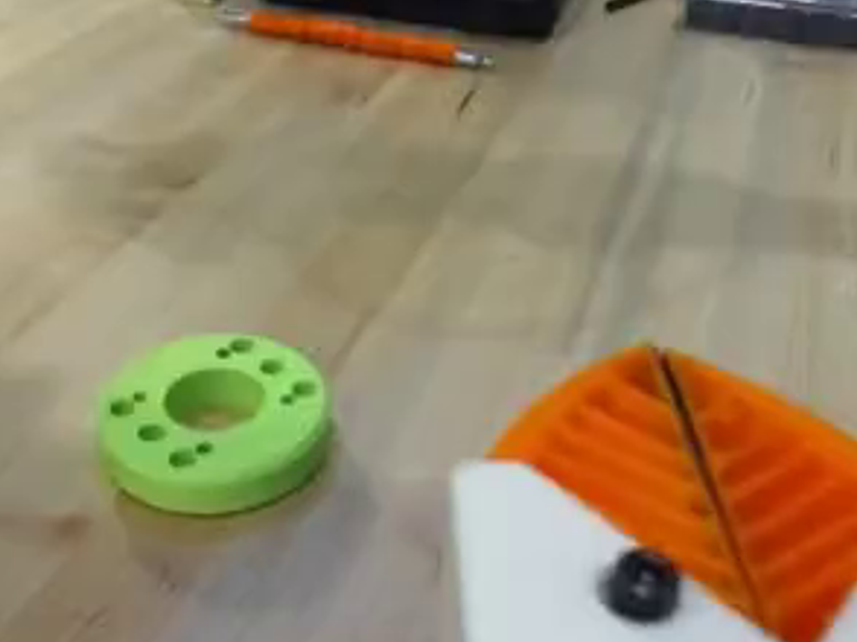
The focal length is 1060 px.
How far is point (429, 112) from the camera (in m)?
0.667
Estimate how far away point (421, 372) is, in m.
0.454
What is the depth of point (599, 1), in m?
0.852
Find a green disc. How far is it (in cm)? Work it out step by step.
Location: (217, 404)
Endpoints: (100, 426), (330, 426)
Size in pixels = 330 − 100 = 230 px
Physical size ≈ 8.4 cm
Distance = focal length × physical size ÷ size in pixels = 1060 × 8.4 ÷ 230 = 38.7 cm
